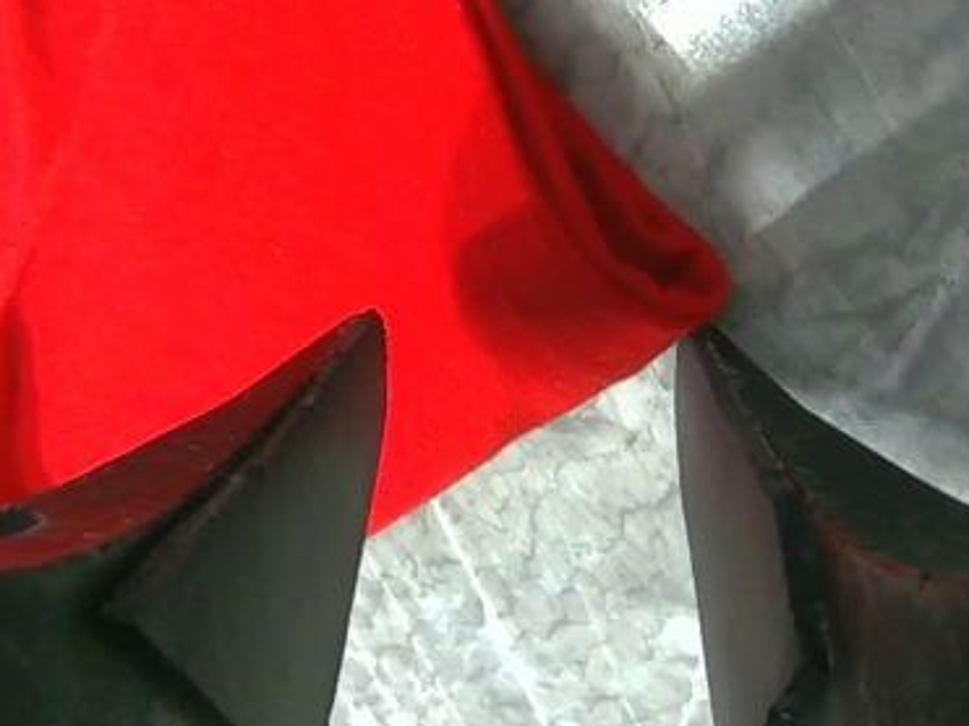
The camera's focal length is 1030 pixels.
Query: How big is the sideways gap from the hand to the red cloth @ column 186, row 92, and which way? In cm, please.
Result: Something like 6.4 cm left.
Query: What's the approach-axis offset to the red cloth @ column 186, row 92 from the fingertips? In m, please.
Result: 0.054 m or so.
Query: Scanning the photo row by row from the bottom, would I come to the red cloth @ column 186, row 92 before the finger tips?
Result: No.
